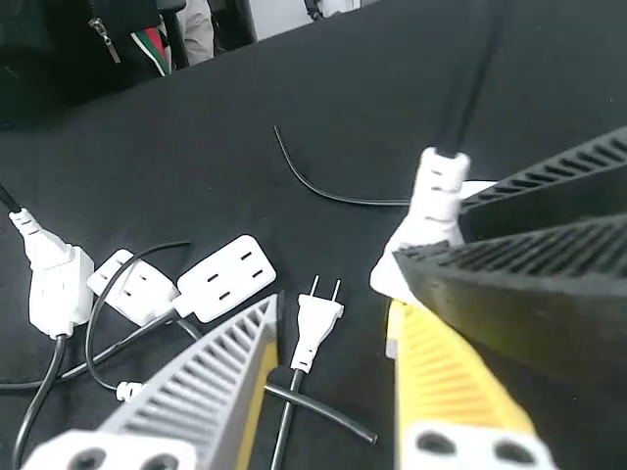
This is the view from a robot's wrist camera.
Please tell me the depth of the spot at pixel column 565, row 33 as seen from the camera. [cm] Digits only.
38.9
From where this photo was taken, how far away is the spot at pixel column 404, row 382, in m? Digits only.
0.092
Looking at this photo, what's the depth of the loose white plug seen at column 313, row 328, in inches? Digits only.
9.2
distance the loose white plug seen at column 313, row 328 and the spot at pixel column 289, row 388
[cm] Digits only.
3.2
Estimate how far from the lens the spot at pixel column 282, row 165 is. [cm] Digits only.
32.9
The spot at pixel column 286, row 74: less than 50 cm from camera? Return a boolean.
true
